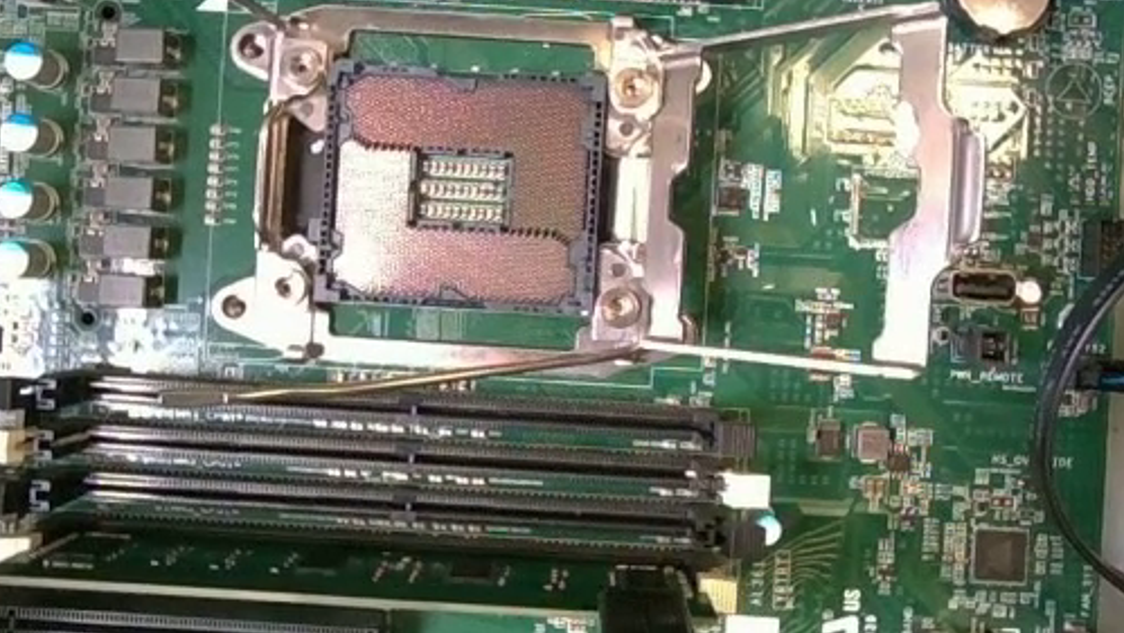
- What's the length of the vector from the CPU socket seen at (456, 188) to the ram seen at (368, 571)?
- Roughly 8.0 cm in a straight line.
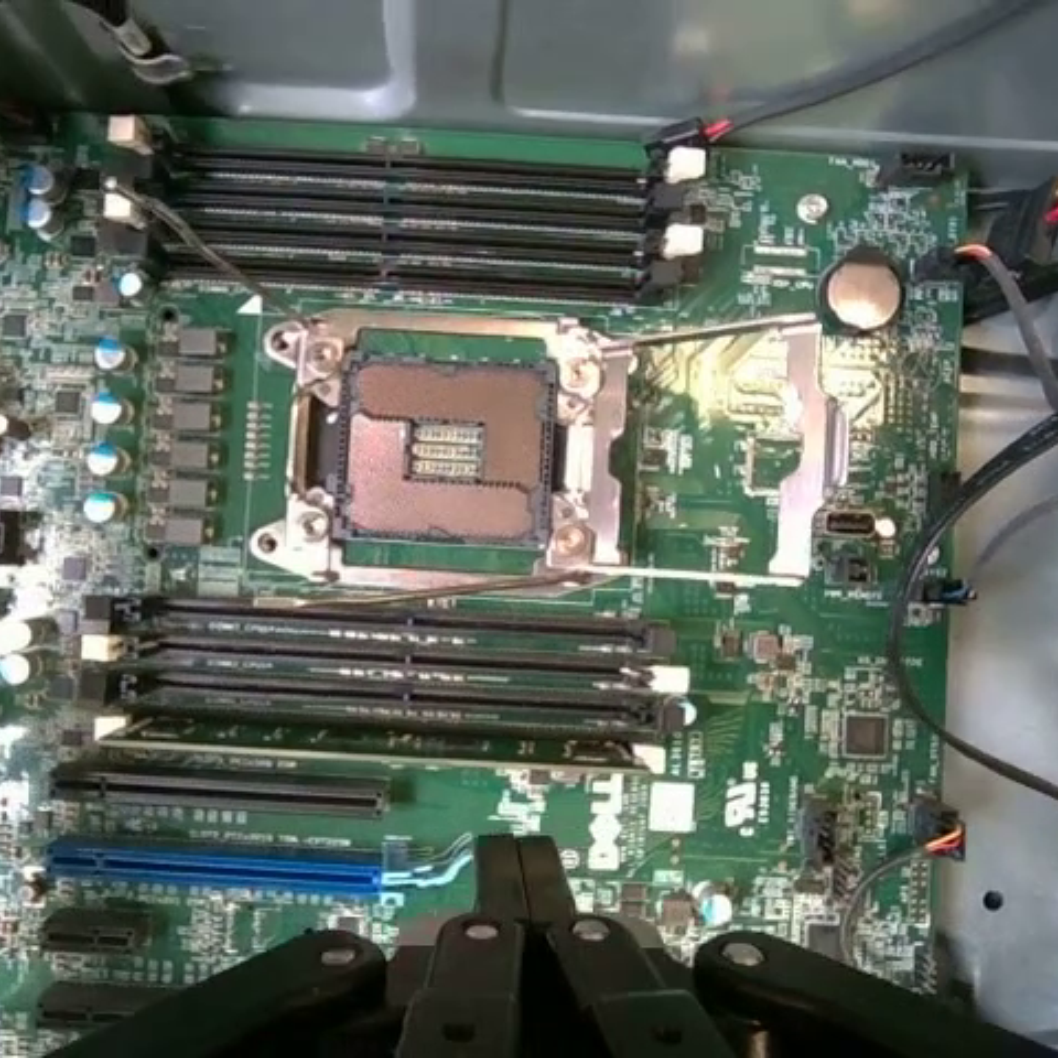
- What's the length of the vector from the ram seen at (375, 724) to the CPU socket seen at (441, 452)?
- Roughly 7.6 cm in a straight line.
